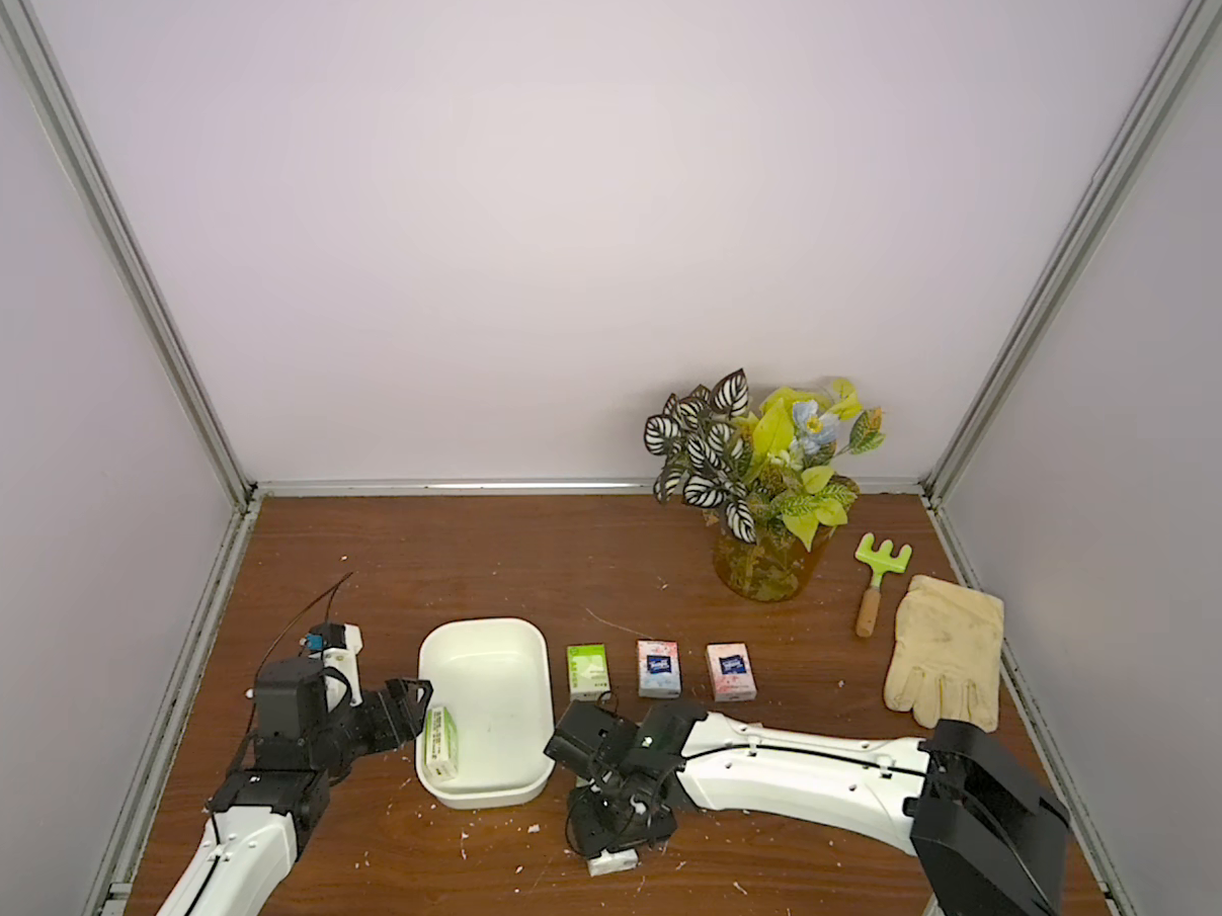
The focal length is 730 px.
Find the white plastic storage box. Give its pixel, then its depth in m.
(487, 730), 0.955 m
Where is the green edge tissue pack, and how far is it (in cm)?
(440, 743), 89.1 cm
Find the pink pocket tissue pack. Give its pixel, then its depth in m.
(730, 664), 0.984 m
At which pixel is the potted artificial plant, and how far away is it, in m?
(770, 483), 0.930 m
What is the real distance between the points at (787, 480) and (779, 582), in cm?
22.1
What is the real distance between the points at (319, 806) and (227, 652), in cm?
49.9
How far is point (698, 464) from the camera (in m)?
0.91
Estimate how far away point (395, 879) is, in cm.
84.2
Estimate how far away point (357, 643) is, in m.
0.80
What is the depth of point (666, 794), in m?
0.60
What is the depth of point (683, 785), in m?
0.58
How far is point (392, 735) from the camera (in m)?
0.76
